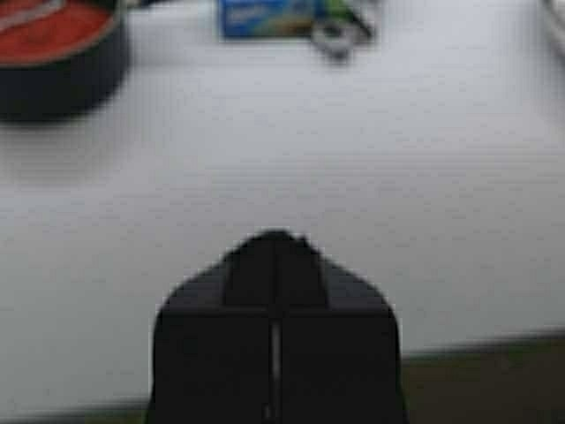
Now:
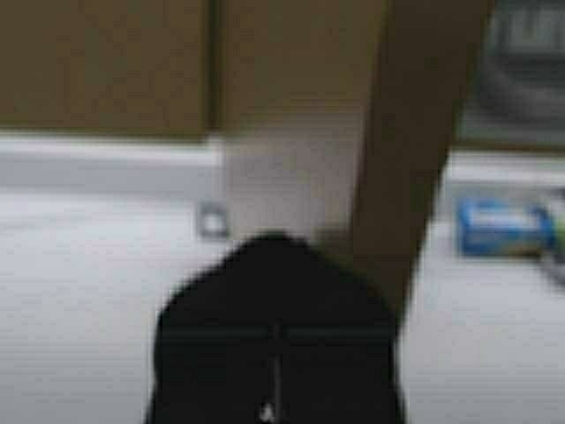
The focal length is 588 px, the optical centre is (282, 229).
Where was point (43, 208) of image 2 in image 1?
out of view
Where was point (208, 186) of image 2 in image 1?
out of view
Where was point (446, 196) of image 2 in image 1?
out of view
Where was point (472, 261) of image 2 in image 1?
[240, 45]
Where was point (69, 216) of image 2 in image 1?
out of view
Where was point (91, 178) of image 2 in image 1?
out of view
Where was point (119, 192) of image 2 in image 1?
out of view
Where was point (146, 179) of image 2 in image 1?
out of view
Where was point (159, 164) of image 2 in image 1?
out of view
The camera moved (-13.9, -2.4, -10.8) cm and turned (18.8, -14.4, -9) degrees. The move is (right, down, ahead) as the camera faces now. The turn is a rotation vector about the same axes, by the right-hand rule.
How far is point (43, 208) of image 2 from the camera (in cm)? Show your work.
Match in image 1: out of view, so can't triangulate
Depth ≈ 105.8 cm
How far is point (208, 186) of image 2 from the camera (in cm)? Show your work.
Match in image 1: out of view, so can't triangulate
Depth ≈ 100.0 cm
